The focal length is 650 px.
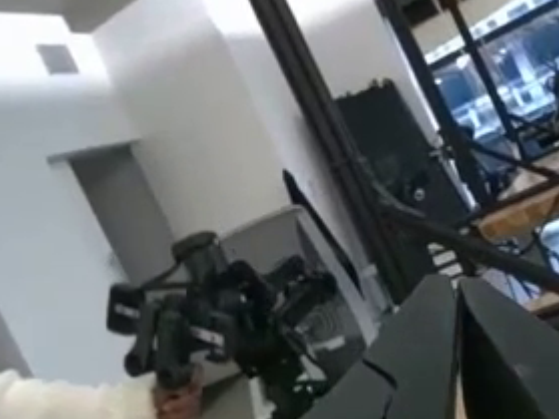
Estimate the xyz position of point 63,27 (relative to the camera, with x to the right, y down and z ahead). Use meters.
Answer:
(-1.371, -1.188, 4.543)

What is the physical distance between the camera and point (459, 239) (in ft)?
2.547

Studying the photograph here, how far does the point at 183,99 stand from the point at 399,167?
2305mm

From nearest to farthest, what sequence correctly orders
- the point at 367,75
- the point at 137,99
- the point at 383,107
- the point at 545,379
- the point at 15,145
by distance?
the point at 545,379, the point at 383,107, the point at 367,75, the point at 15,145, the point at 137,99

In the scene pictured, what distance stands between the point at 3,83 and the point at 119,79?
2.435ft

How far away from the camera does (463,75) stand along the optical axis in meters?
3.749

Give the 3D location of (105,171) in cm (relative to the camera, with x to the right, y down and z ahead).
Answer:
(-108.0, -24.7, 445.1)

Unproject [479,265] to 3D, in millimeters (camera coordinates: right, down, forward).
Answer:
(243, 68, 765)

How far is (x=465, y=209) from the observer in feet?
7.368

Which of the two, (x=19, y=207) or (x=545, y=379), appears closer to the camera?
(x=545, y=379)

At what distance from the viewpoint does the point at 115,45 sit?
14.997 feet

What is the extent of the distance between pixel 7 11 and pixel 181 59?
1045mm

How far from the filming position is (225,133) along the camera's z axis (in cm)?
425.0

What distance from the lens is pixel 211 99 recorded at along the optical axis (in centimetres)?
425.8

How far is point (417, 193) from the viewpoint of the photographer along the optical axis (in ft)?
7.453

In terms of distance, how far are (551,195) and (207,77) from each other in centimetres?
290.8

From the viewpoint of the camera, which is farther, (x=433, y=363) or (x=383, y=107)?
(x=383, y=107)

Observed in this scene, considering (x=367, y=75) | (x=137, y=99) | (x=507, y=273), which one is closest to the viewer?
(x=507, y=273)

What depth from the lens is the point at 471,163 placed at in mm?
2446

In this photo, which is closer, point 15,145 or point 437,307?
point 437,307

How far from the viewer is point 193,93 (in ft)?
14.169

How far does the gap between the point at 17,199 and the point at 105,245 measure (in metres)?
0.550

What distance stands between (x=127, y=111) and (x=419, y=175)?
2766mm
